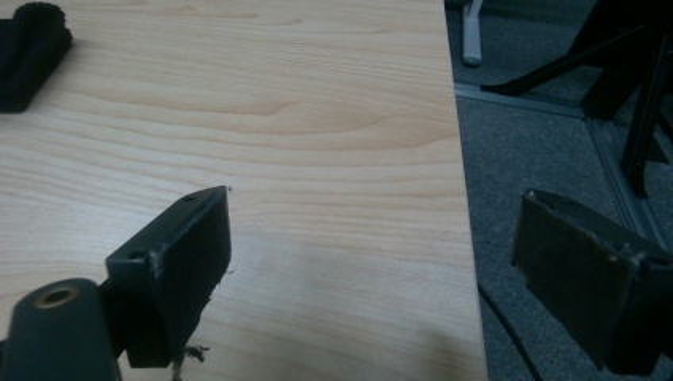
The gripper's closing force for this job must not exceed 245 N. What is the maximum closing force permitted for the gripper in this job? The maximum permitted closing force is 245 N.
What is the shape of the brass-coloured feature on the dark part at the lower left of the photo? The brass-coloured feature is round.
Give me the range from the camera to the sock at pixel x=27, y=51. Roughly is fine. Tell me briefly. The sock at pixel x=27, y=51 appears at a camera distance of 7 inches.
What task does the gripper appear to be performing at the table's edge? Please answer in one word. Grasping
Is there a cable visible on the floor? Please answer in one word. Yes
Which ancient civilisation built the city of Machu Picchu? Machu Picchu was built by the Inca civilisation.
